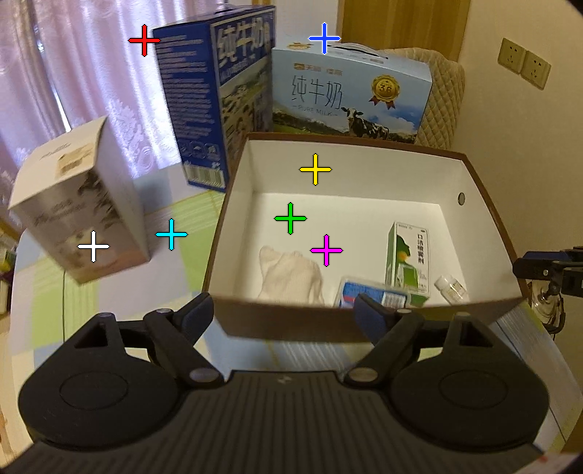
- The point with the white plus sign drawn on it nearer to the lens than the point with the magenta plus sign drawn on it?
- yes
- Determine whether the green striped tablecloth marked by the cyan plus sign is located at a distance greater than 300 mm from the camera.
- yes
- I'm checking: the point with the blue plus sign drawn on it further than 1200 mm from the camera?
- no
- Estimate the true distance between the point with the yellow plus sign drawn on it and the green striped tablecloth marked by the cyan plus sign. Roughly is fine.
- ~240 mm
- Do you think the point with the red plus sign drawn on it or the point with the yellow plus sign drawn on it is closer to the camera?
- the point with the yellow plus sign drawn on it
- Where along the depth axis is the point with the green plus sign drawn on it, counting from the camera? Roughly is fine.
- ~413 mm
